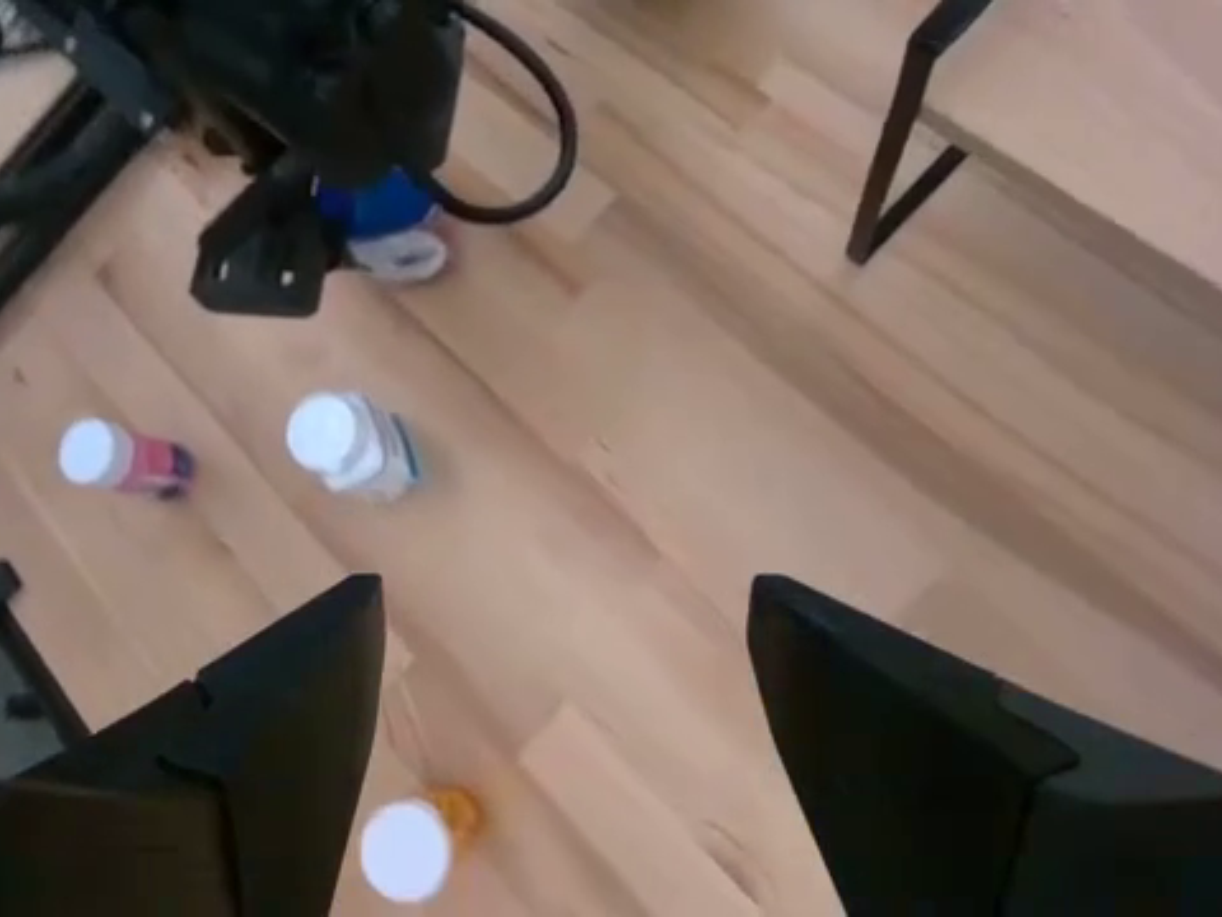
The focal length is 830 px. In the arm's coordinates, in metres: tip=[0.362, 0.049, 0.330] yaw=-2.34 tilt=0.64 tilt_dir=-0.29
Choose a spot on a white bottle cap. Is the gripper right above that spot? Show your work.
White bottle cap: pixel (92, 454)
Spot straight below the gripper: (734, 626)
Error right in the image ≈ -0.341 m
Error up in the image ≈ 0.093 m
Image right, in the arm's axes = (cos(yaw), sin(yaw)) = (cos(-2.34), sin(-2.34)) = (-0.696, -0.718)
Image up, in the arm's axes = (-sin(yaw), cos(yaw)) = (0.718, -0.696)
Move = error right × image right + error up × image up = -0.341 × (-0.696, -0.718) + 0.093 × (0.718, -0.696) = (0.304, 0.180) m
Goal = tip + move = (0.362, 0.049) + (0.304, 0.180) = (0.666, 0.229) m
Distance to move = √(0.304² + 0.180²) = 0.353 m
Lined up (within 0.02 m)? 0.353 ≥ 0.02, so no
